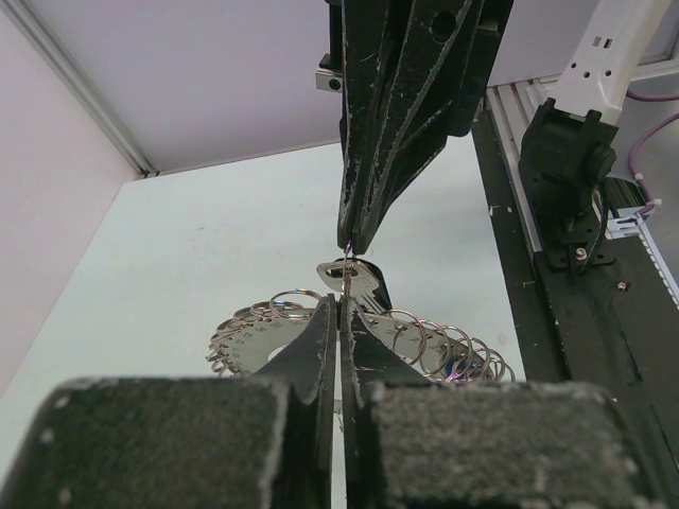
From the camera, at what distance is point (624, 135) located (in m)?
0.58

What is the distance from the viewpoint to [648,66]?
0.66 meters

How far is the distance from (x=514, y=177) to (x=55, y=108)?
0.76m

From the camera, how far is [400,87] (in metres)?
0.15

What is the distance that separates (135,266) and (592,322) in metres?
0.66

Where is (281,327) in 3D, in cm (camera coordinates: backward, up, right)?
(-18.3, -3.1, -2.7)

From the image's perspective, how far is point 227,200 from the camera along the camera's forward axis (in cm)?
72.6

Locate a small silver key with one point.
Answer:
(361, 282)

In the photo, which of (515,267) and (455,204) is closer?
(515,267)

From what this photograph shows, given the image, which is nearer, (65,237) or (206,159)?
(65,237)

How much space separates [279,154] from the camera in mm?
773

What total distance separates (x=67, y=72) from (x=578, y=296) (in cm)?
86.4

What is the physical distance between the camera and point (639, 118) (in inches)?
23.55

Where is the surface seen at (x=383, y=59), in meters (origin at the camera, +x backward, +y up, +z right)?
(-0.147, 0.071, 0.014)

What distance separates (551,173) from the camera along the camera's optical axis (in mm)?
448

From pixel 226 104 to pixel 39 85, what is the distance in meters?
0.30

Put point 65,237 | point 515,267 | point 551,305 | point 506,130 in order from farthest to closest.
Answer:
point 65,237
point 506,130
point 515,267
point 551,305

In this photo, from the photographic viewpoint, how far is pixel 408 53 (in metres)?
0.14
